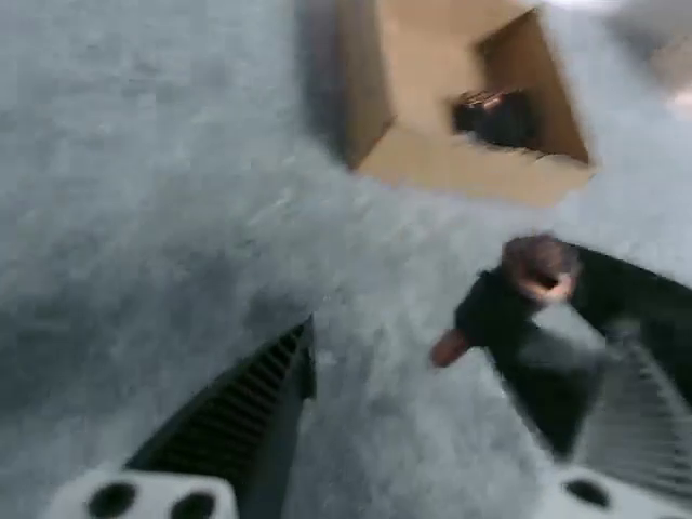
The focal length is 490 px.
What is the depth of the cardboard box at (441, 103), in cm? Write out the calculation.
True span ≈ 13.1 cm
Edge pixels: (347, 103), (570, 103)
Span in the image = 570 − 347 = 223 px
Depth = focal length × true span ÷ span in the image = 490 × 13.1 ÷ 223 = 28.8 cm
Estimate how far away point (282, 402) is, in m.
0.10
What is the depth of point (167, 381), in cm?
18.0
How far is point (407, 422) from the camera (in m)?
0.21
